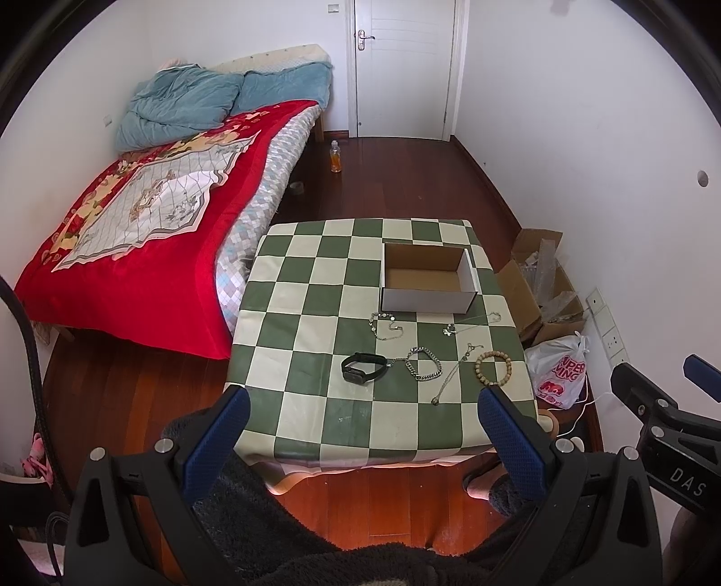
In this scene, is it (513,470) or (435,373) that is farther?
(435,373)

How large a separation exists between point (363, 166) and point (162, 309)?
1.642 metres

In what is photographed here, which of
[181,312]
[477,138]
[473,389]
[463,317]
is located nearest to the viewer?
[473,389]

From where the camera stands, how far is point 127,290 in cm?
56.4

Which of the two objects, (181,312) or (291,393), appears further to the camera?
(181,312)

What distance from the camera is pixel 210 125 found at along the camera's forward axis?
4.366 feet

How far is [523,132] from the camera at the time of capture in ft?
3.489

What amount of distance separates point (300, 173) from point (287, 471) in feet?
5.931

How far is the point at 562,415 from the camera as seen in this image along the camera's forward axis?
767 mm

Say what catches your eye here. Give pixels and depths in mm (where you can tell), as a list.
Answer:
- open cardboard carton (536,280): 972 mm
- thin pendant necklace (435,400)
- black smart band (363,368)
- red blanket (157,281): 558 mm
- green-and-cream checkered table (316,406): 428 mm
- white plastic bag (559,374): 710 mm

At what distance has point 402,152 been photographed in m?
1.950

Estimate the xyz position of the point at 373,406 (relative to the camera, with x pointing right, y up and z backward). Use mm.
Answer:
(18, -163, -428)

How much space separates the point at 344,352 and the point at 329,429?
0.460 ft

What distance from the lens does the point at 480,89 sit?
1392mm

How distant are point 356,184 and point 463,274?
132.0 centimetres

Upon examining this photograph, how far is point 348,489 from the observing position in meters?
0.687

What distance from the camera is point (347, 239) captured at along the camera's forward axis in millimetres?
662

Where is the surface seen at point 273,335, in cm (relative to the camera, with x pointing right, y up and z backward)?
(-16.8, -5.7, -50.6)
